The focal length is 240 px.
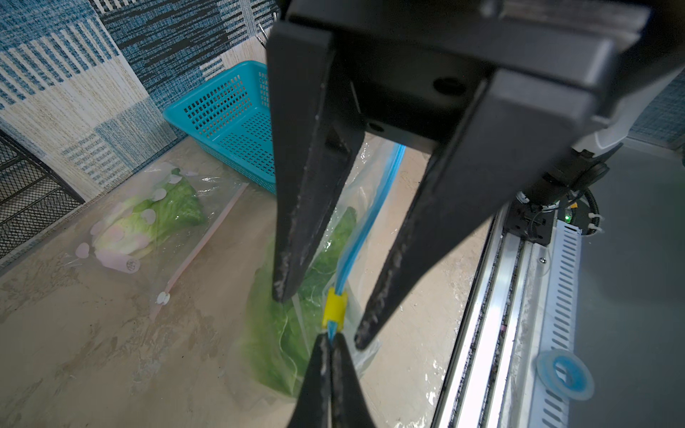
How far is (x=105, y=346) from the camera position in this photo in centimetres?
34.8

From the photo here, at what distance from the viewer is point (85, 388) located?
32.1 cm

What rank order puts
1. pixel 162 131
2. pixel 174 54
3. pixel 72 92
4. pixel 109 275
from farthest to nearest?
1. pixel 162 131
2. pixel 174 54
3. pixel 72 92
4. pixel 109 275

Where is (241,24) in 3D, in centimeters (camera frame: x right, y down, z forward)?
(-24.1, -46.4, 64.8)

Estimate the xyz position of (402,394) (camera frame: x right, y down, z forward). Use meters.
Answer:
(0.093, 0.227, 0.310)

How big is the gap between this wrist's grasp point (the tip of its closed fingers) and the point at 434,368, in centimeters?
30.9

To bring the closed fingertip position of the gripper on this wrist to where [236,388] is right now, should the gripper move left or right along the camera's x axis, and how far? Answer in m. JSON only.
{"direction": "left", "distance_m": 0.126}

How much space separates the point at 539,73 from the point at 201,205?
20.47 inches

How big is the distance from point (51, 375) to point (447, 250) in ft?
1.76

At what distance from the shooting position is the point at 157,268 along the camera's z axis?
413mm

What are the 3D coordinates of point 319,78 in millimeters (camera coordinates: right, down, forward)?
(-4, -36, 71)

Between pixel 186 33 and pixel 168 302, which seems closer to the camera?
pixel 168 302

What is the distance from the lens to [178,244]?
437 mm

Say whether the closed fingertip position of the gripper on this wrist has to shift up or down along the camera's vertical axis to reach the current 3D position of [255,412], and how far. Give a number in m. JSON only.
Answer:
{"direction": "down", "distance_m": 0.192}

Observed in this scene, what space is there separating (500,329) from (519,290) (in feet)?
0.23

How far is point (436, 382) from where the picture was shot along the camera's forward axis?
315mm

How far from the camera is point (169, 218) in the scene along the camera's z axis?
0.39m

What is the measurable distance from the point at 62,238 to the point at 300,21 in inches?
24.97

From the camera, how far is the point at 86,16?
1.357 ft

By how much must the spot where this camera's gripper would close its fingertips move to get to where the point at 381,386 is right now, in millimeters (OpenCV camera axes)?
(66, 170, 220)

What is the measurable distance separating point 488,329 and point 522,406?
0.276 ft

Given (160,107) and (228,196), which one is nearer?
(228,196)

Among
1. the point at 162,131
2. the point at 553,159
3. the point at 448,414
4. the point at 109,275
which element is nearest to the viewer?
the point at 553,159

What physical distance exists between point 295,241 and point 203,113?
0.59 metres

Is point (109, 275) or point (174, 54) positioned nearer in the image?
point (109, 275)

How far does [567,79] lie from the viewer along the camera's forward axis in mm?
48

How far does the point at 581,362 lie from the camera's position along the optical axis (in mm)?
314
